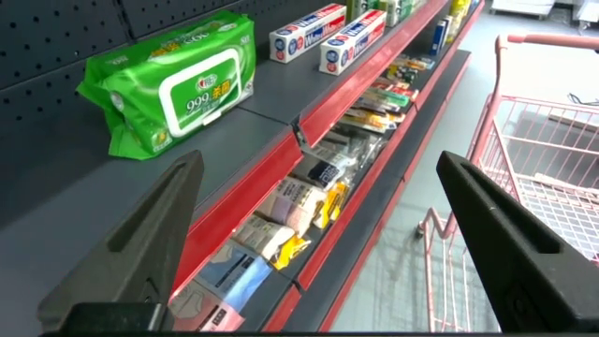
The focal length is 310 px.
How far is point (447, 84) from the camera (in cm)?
186.1
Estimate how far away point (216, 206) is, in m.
0.30
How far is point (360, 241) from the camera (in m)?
1.17
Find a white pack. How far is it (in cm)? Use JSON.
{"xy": [343, 47], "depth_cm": 45.5}
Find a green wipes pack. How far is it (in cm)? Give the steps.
Position in the image: (169, 82)
Opposite edges: (158, 37), (191, 131)
Size in pixels = √((191 - 158)² + (131 - 37)²) = 100 px
Physical size ≈ 10.8 cm
Distance from the camera = focal length × physical size / size in pixels = 310 × 10.8 / 100 = 33.5 cm
